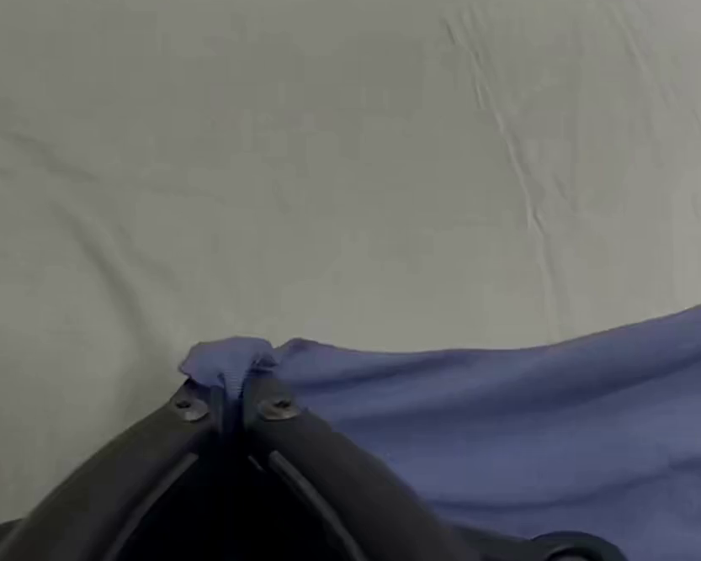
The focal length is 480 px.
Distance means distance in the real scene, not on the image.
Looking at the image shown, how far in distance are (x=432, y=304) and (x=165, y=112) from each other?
15.5cm

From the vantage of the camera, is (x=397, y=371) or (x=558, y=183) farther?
(x=558, y=183)

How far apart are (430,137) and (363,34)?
88 mm

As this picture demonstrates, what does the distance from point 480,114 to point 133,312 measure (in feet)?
0.732

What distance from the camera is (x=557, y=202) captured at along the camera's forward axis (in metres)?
0.263

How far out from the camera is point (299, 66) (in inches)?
9.81

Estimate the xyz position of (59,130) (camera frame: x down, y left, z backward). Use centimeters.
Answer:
(-6.7, 13.5, -18.6)

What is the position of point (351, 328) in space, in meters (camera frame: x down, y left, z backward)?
(0.020, -0.001, -0.198)

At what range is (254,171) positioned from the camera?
0.212m

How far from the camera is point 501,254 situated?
236mm

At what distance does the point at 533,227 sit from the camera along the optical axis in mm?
250

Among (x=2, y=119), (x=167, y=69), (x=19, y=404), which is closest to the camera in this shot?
(x=19, y=404)

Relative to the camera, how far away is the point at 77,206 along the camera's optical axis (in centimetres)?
17.7

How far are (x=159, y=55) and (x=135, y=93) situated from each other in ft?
0.110

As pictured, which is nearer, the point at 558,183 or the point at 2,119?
the point at 2,119

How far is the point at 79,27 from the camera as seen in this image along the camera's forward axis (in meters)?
0.215

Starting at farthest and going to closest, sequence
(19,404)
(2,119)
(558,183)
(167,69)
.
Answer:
(558,183)
(167,69)
(2,119)
(19,404)

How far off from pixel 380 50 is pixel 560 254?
0.527 feet

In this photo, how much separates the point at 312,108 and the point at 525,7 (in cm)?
25.5

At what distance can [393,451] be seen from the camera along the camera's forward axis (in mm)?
158

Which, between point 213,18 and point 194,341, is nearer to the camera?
point 194,341

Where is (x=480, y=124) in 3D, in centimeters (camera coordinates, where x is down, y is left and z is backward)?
(-8.7, -8.0, -27.1)

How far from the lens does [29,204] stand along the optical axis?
169 millimetres
